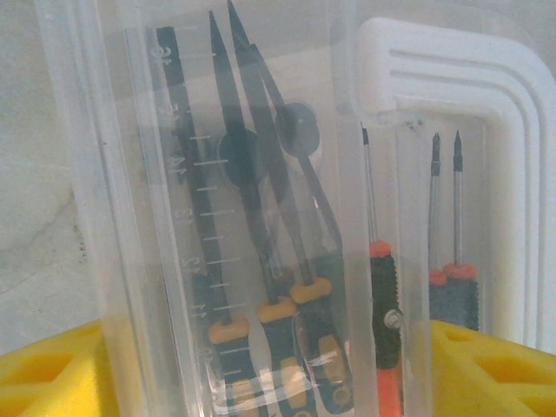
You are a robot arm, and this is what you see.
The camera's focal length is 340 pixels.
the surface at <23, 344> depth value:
7 in
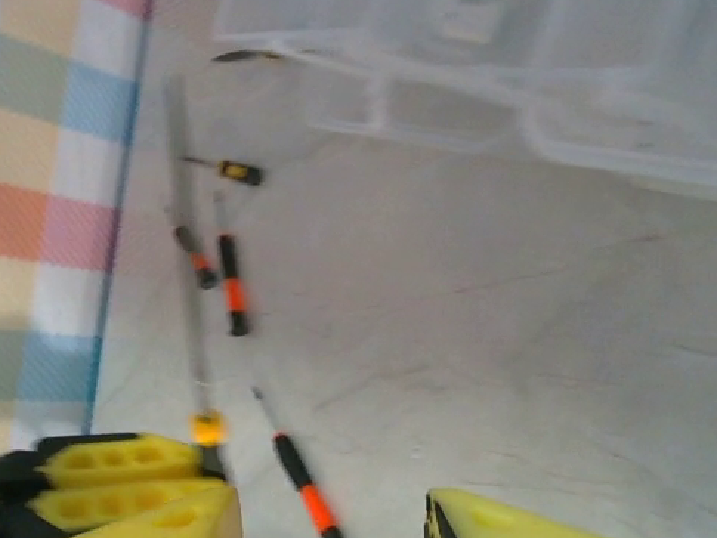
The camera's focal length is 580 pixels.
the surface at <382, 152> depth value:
15 in
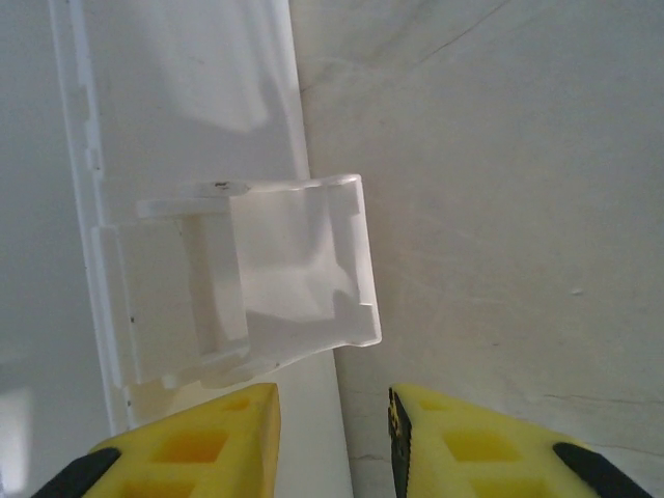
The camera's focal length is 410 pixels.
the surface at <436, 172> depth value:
4 in
